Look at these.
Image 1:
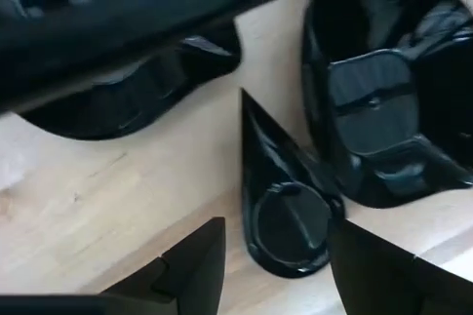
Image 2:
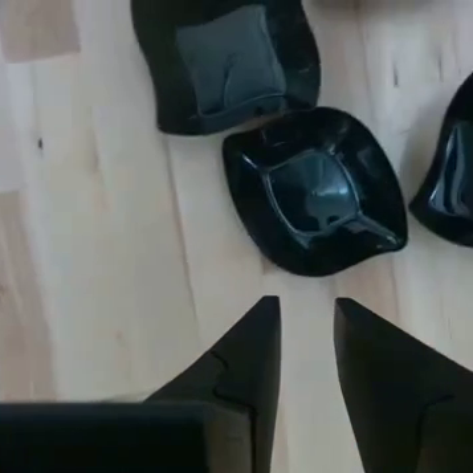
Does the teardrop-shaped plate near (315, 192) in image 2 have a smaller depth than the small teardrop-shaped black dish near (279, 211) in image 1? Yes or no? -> no
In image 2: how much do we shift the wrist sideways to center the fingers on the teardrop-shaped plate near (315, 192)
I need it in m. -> right 0.017
